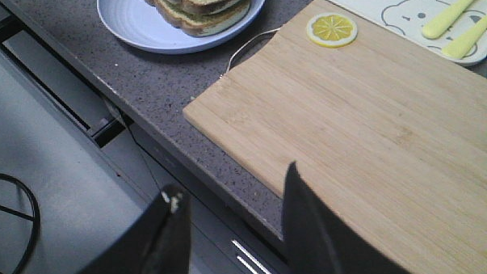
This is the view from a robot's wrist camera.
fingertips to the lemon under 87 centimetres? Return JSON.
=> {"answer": true}
